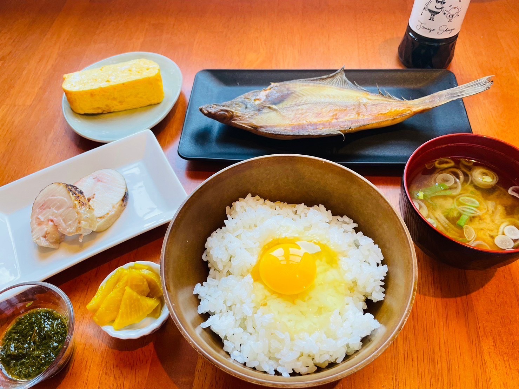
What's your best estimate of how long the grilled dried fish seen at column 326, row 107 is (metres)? around 0.260 metres
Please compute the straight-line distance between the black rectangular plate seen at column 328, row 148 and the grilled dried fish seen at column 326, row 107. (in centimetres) around 4.1 centimetres
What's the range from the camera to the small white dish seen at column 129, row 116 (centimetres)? around 45.0 centimetres
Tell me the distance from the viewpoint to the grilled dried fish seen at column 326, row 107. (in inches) around 16.3 inches
